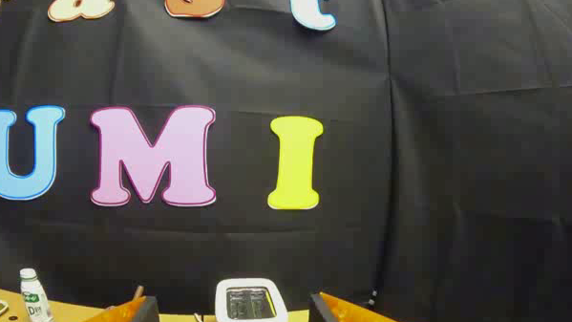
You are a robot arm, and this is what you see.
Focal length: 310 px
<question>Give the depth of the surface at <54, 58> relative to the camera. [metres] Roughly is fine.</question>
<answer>~0.74 metres.</answer>
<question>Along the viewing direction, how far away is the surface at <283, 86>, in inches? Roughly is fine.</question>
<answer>~41 inches.</answer>
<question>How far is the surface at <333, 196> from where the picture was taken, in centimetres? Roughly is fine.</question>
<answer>~109 centimetres.</answer>
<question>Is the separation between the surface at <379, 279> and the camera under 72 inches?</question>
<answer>Yes.</answer>
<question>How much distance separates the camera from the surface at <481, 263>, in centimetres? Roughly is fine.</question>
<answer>~76 centimetres.</answer>
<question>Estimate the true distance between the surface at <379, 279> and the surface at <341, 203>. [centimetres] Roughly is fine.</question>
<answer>~40 centimetres.</answer>
